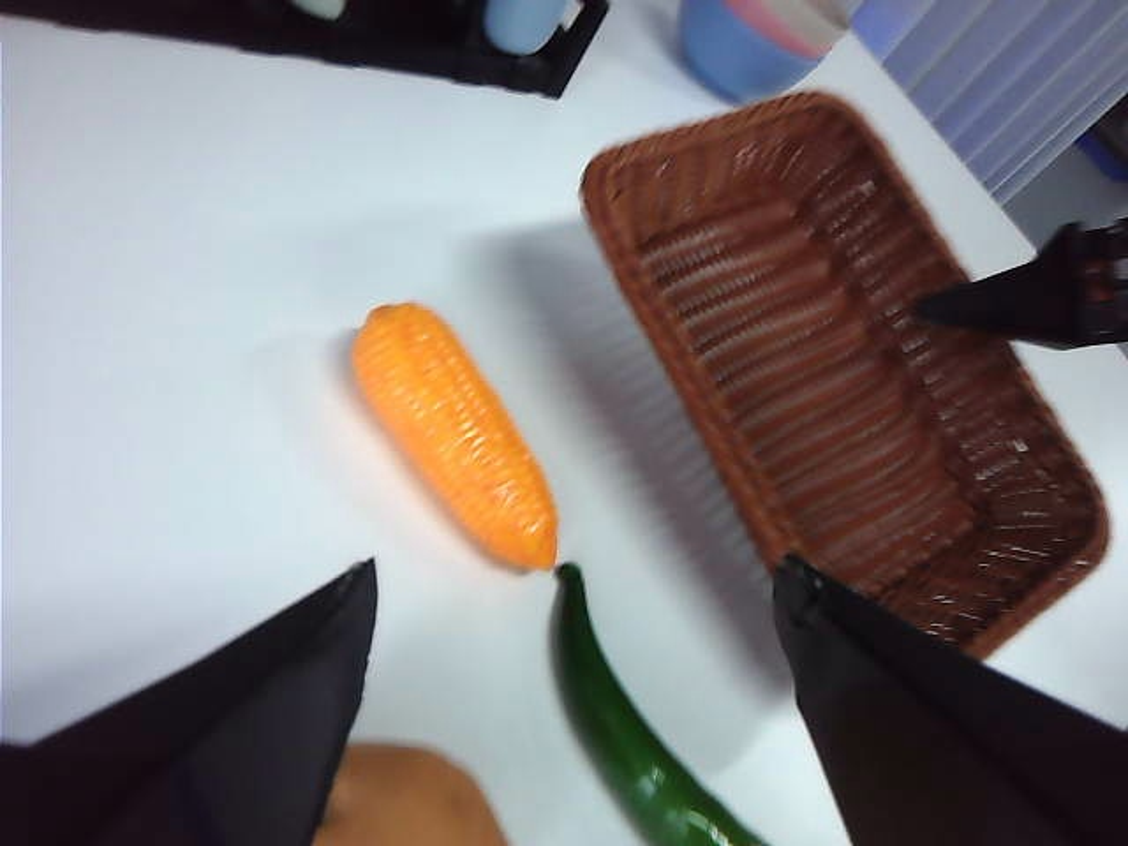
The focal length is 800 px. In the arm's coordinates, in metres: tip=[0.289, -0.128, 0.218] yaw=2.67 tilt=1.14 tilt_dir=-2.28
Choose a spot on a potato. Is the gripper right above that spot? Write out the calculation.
Potato: at (408, 802)
Spot straight below the gripper: (360, 807)
Error right in the picture: about 0.013 m
Error up in the picture: about 0.003 m
Picture right, in the arm's axes = (cos(yaw), sin(yaw)) = (cos(2.67), sin(2.67)) = (-0.891, 0.454)
Picture up, in the arm's axes = (-sin(yaw), cos(yaw)) = (-0.454, -0.891)
Move = error right * picture right + error up * picture up = 0.013 * (-0.891, 0.454) + 0.003 * (-0.454, -0.891) = (-0.013, 0.003) m
Target = tip + move = (0.289, -0.128) + (-0.013, 0.003) = (0.276, -0.125) m
Length of the move = sqrt((-0.013)^2 + 0.003^2) = 0.013 m
Lined up (within 0.02 m)? 0.013 < 0.02, so yes
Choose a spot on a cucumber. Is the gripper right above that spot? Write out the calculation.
Cucumber: at (626, 723)
Spot straight below the gripper: (360, 807)
Error right in the picture: about 0.106 m
Error up in the picture: about 0.053 m
Picture right, in the arm's axes = (cos(yaw), sin(yaw)) = (cos(2.67), sin(2.67)) = (-0.891, 0.454)
Picture up, in the arm's axes = (-sin(yaw), cos(yaw)) = (-0.454, -0.891)
Move = error right * picture right + error up * picture up = 0.106 * (-0.891, 0.454) + 0.053 * (-0.454, -0.891) = (-0.119, 0.001) m
Target = tip + move = (0.289, -0.128) + (-0.119, 0.001) = (0.170, -0.127) m
Length of the move = sqrt((-0.119)^2 + 0.001^2) = 0.119 m
Lined up (within 0.02 m)? 0.119 >= 0.02, so no
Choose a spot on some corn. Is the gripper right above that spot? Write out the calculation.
Corn: at (457, 429)
Spot straight below the gripper: (360, 807)
Error right in the picture: about 0.015 m
Error up in the picture: about 0.153 m
Picture right, in the arm's axes = (cos(yaw), sin(yaw)) = (cos(2.67), sin(2.67)) = (-0.891, 0.454)
Picture up, in the arm's axes = (-sin(yaw), cos(yaw)) = (-0.454, -0.891)
Move = error right * picture right + error up * picture up = 0.015 * (-0.891, 0.454) + 0.153 * (-0.454, -0.891) = (-0.083, -0.130) m
Target = tip + move = (0.289, -0.128) + (-0.083, -0.130) = (0.206, -0.258) m
Length of the move = sqrt((-0.083)^2 + (-0.130)^2) = 0.154 m
Lined up (within 0.02 m)? 0.154 >= 0.02, so no
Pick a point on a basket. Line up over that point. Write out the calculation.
Basket: at (846, 386)
Spot straight below the gripper: (360, 807)
Error right in the picture: about 0.239 m
Error up in the picture: about 0.259 m
Picture right, in the arm's axes = (cos(yaw), sin(yaw)) = (cos(2.67), sin(2.67)) = (-0.891, 0.454)
Picture up, in the arm's axes = (-sin(yaw), cos(yaw)) = (-0.454, -0.891)
Move = error right * picture right + error up * picture up = 0.239 * (-0.891, 0.454) + 0.259 * (-0.454, -0.891) = (-0.331, -0.122) m
Target = tip + move = (0.289, -0.128) + (-0.331, -0.122) = (-0.042, -0.250) m
Length of the move = sqrt((-0.331)^2 + (-0.122)^2) = 0.353 m
Already lined up (within 0.02 m)? 0.353 >= 0.02, so no
